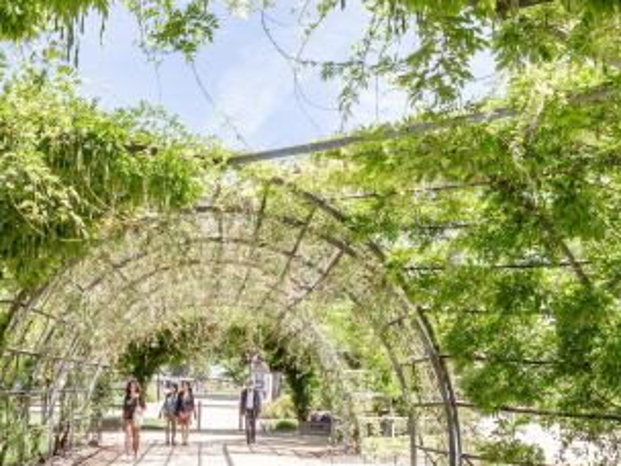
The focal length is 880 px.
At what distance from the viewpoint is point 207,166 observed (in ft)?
25.3

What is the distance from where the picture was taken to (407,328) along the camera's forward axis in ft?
36.5

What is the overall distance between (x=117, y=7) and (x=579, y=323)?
5.34 metres

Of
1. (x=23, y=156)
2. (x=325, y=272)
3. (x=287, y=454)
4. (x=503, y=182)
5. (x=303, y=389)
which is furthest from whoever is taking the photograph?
(x=303, y=389)

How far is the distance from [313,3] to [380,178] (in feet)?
7.64

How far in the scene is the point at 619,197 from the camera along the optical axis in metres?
7.92

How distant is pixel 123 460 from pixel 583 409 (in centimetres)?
942

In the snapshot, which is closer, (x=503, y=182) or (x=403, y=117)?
(x=403, y=117)

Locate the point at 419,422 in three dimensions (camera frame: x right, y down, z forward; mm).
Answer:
(1389, 2440, 11680)

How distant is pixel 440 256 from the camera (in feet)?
29.8

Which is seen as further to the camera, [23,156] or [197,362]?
[197,362]

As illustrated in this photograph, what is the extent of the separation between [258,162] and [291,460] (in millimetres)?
9423

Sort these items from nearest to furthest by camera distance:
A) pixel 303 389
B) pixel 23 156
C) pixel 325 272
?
pixel 23 156, pixel 325 272, pixel 303 389

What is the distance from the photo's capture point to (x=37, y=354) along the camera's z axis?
1112cm

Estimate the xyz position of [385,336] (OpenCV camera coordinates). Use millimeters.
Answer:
(939, 1322, 11516)

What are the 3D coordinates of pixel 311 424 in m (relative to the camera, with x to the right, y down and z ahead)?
(-0.01, 5.45, 25.44)

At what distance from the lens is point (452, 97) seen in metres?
5.37

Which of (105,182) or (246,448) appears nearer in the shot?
(105,182)

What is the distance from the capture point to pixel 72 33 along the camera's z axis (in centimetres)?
369

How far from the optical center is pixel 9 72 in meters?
6.64

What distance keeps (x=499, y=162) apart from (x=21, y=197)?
12.3ft

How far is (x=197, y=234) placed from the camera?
1138 cm

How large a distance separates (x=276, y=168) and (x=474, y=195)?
1.98 m
